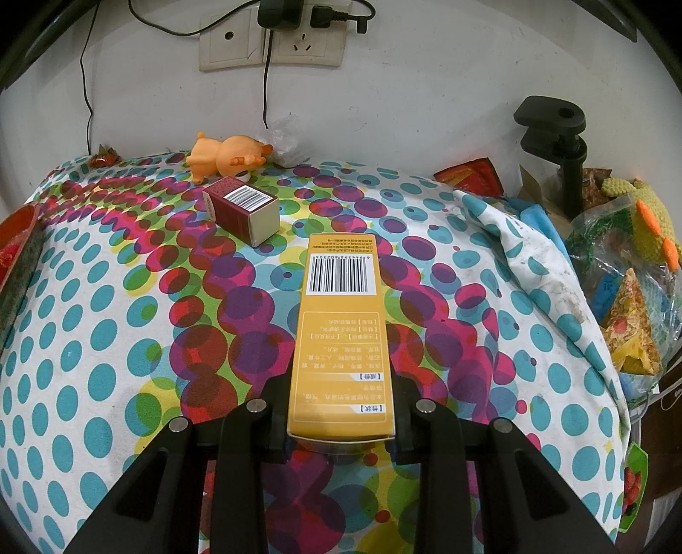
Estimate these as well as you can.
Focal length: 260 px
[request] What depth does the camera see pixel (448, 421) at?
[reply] ~6.6 cm
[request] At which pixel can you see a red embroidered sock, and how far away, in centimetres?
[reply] I don't see the red embroidered sock anywhere in the frame.
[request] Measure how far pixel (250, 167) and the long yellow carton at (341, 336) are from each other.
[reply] ~18.7 cm
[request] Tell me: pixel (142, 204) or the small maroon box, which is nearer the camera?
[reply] the small maroon box
